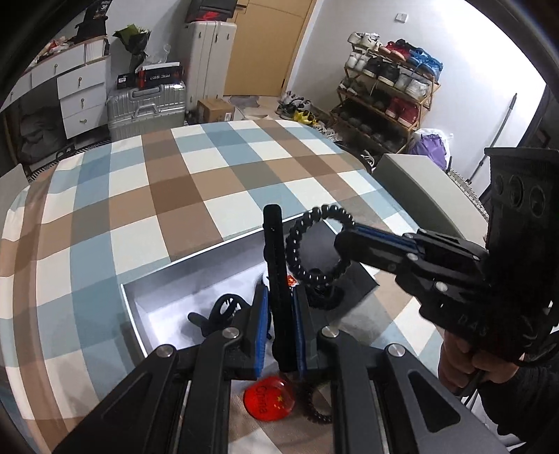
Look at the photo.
Give the 3D distance separating the point at <221, 106> and the point at <349, 84>.
=> 922 millimetres
I'd like the distance from the camera to the point at <159, 270>.
=> 131 millimetres
Looking at this photo, is the point at <287, 64> or the point at <424, 202> farther from where the picture was taken?
=> the point at <287, 64>
Work out how far the point at <424, 202> is from the point at <318, 363>.
=> 438 millimetres
How far does the point at <349, 225> lie from the point of view of this shot?
=> 130 millimetres
I'd like to know which is nearer the camera: the point at <318, 363> or the point at <221, 106>.
=> the point at <318, 363>
From the camera, how far is the point at <349, 84>?
=> 1260 millimetres
